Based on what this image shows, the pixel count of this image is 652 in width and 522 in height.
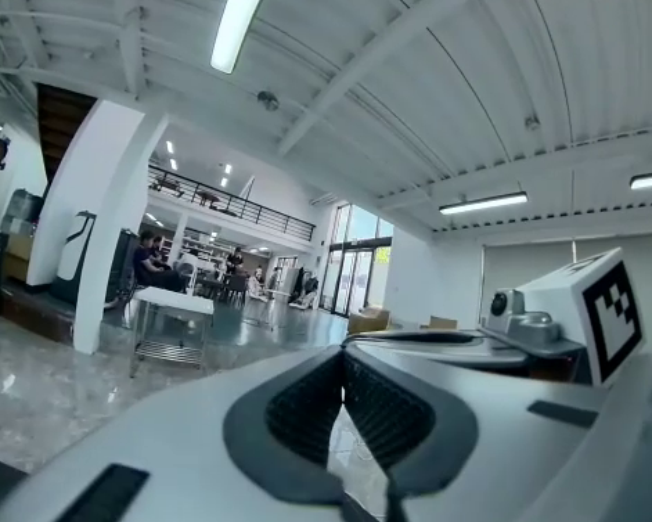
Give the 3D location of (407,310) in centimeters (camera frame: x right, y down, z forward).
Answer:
(191.3, 119.8, 469.4)

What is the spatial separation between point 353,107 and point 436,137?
916mm

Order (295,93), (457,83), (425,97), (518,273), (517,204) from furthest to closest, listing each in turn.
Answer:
1. (518,273)
2. (517,204)
3. (295,93)
4. (425,97)
5. (457,83)

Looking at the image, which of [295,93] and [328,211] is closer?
[295,93]

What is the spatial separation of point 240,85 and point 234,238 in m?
4.266

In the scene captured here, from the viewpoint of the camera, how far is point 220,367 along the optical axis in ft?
7.331

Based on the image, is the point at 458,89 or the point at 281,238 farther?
the point at 281,238

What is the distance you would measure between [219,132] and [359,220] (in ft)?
14.136

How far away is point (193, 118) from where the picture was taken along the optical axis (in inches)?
71.98

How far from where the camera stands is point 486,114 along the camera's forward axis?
128.3cm

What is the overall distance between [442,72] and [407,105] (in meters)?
0.446

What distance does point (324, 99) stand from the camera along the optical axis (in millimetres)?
1447

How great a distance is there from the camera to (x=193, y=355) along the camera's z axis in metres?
1.869

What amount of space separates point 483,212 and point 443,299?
6.497ft

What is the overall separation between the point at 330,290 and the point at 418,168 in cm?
435.1

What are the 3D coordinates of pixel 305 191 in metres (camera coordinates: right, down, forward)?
(-0.580, -1.897, 5.531)

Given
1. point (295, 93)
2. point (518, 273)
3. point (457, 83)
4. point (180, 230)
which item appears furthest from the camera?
point (180, 230)

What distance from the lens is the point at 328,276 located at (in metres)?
6.139

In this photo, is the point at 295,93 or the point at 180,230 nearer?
the point at 295,93

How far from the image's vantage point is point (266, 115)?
196.6cm

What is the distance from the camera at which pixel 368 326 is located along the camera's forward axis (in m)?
4.404

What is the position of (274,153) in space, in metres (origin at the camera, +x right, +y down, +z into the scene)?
(-0.661, -1.362, 2.419)

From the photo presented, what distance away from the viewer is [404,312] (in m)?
4.734
